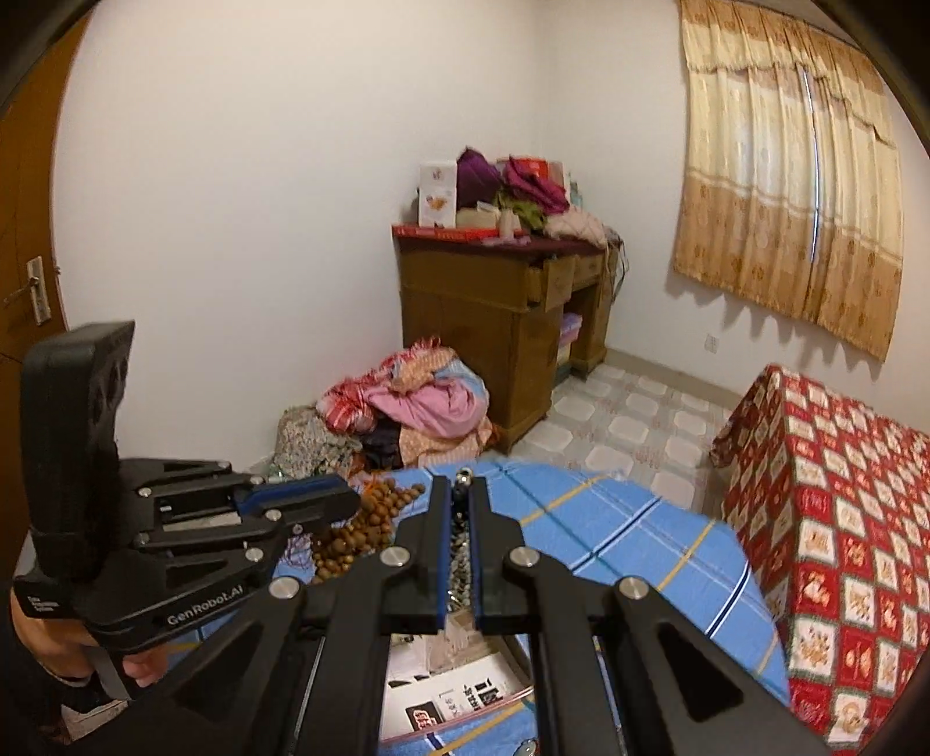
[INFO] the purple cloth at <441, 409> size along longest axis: 37.5cm
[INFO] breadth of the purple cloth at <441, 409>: 16.9cm
